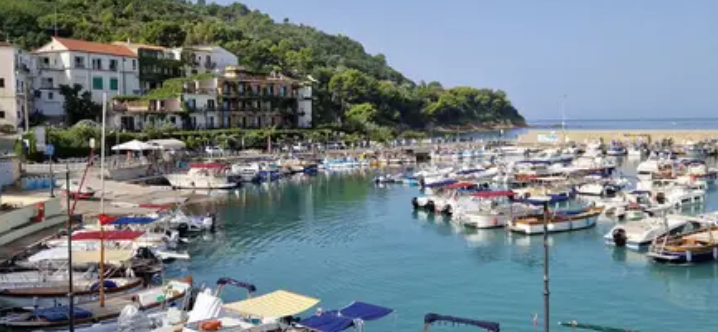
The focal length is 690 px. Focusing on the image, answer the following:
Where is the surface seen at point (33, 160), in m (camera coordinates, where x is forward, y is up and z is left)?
(60.32, 0.52, 28.03)

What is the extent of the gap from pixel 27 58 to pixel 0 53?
12.4 metres

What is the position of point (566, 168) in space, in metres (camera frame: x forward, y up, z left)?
(71.56, -0.27, -21.88)

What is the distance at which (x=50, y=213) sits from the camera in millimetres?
39691

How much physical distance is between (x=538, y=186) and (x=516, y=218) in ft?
57.7

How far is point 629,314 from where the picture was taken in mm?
25380

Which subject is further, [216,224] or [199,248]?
[216,224]

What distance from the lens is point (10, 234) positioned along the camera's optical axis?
3463 cm

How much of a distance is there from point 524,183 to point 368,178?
744 inches

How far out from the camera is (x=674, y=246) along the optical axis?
108ft

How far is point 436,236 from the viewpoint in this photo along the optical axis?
42228 mm

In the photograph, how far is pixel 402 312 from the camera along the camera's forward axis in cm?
2597

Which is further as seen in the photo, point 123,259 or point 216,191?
point 216,191

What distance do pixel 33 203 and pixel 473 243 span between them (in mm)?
25185

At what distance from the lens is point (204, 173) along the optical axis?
65690mm

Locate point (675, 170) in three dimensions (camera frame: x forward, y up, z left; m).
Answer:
(70.75, -0.44, -33.24)

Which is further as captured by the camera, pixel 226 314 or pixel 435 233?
pixel 435 233

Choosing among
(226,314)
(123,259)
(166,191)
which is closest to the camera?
(226,314)

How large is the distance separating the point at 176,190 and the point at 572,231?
34.6 meters

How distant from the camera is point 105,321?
2326cm

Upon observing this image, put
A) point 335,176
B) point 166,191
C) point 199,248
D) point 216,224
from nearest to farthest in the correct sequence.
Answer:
point 199,248 < point 216,224 < point 166,191 < point 335,176

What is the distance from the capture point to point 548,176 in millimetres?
66198

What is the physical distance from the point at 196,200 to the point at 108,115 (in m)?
29.7
